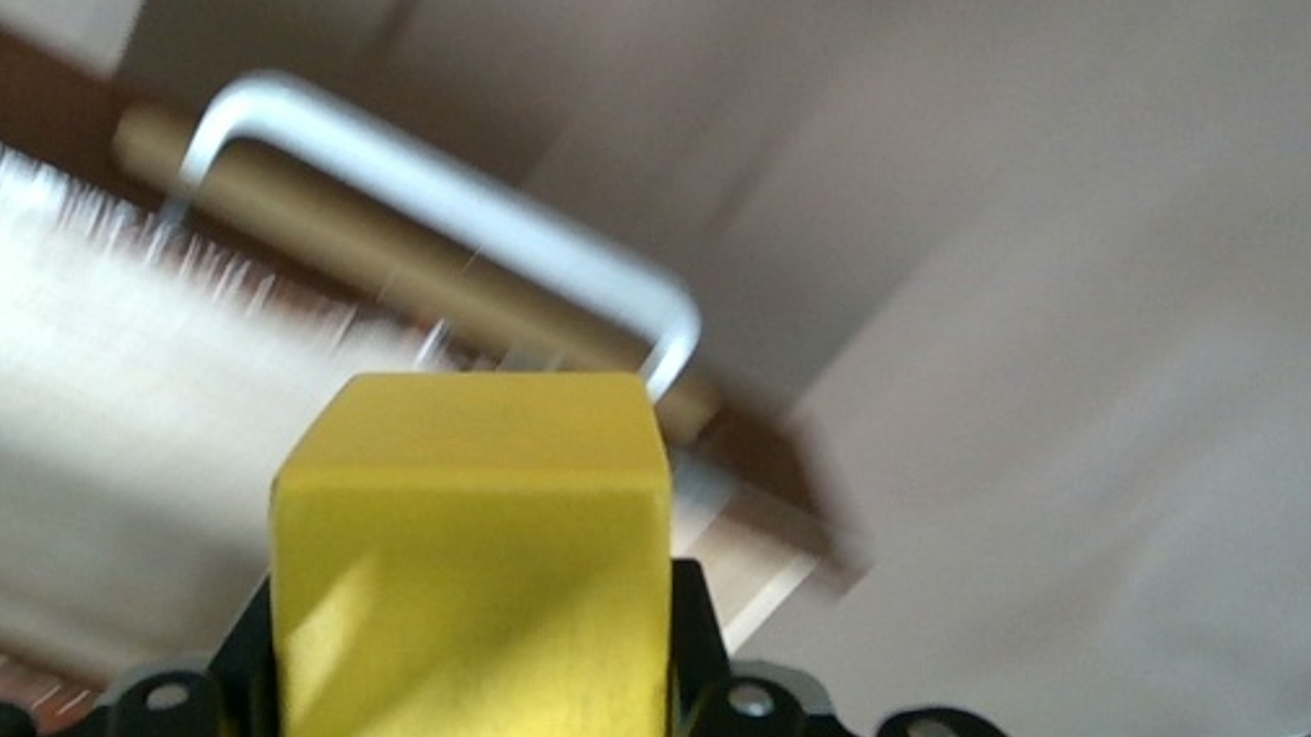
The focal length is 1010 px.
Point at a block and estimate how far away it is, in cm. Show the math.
Location: (471, 603)
Edges: (273, 611), (671, 611)
Size in the image = 671 - 273 = 398 px
True size: about 5.1 cm
Distance = focal length * true size / size in the image = 1010 * 5.1 / 398 = 12.9 cm
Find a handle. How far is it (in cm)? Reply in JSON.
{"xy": [450, 206], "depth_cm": 28.8}
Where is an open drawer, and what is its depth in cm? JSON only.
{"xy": [86, 400], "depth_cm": 37.2}
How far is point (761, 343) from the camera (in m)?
0.494
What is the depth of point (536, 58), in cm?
42.3
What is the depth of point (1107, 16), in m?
0.411
